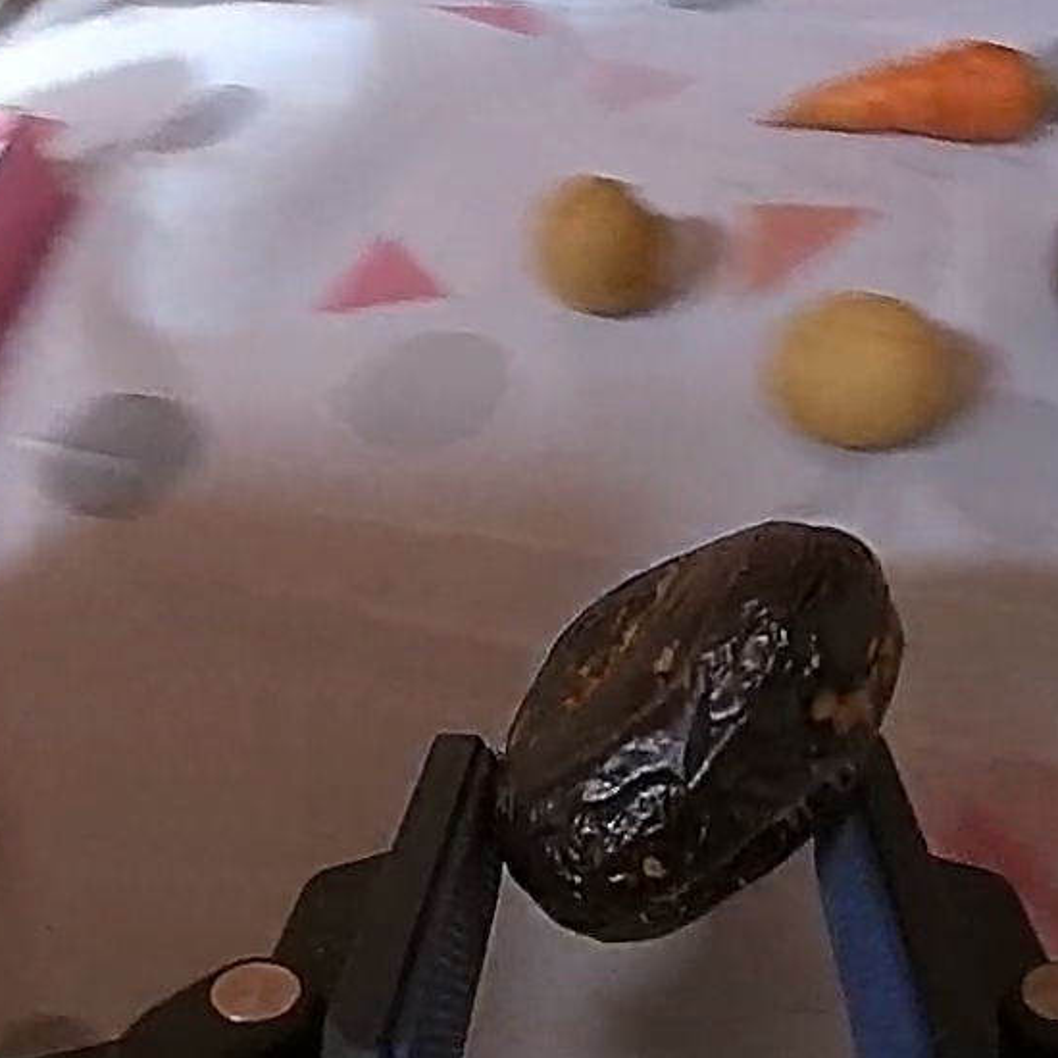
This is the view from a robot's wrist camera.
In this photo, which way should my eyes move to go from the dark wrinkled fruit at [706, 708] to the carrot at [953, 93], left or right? right
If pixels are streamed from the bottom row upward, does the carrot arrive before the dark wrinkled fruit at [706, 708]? no
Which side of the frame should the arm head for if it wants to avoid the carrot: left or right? left
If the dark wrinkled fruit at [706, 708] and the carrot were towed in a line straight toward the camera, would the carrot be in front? no
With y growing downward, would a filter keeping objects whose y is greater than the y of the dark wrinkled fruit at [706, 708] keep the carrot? no
